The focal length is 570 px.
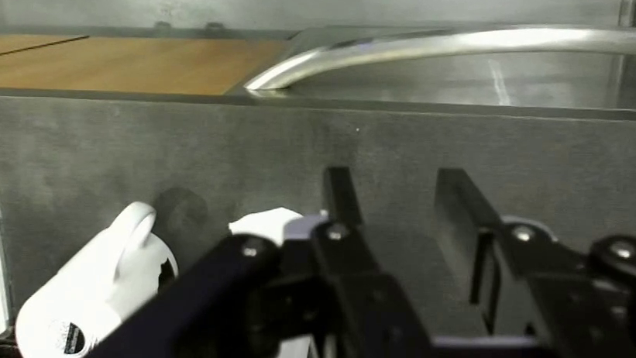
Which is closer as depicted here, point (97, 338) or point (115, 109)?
point (97, 338)

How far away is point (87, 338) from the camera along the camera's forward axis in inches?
15.97

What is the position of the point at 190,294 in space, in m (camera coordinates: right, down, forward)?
(-0.023, 0.021, 0.103)

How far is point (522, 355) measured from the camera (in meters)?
0.10

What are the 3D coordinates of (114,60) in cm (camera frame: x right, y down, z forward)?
(-31.9, -18.5, 86.7)

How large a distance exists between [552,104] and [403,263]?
0.589 ft

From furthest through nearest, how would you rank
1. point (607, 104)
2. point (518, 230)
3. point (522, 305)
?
point (607, 104) → point (518, 230) → point (522, 305)

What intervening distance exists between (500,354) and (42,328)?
38.7 centimetres

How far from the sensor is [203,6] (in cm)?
129.7

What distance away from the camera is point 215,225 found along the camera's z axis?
0.48m

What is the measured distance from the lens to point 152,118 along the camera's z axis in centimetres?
45.5

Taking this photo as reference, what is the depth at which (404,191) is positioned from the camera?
1.493 feet

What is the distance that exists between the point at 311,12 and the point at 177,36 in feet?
1.06

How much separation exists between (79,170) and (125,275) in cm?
11.4

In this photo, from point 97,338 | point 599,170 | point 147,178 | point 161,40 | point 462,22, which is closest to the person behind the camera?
point 97,338

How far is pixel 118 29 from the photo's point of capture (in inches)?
52.26

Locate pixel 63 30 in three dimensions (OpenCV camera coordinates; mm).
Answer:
(-616, -360, 1336)

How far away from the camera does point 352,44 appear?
0.51 meters

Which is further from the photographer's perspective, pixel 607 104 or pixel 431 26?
pixel 431 26

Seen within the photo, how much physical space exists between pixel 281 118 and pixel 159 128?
0.10 meters

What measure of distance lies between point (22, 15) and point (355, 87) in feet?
3.76

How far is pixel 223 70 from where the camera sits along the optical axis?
77.5 cm

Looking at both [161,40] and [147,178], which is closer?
[147,178]
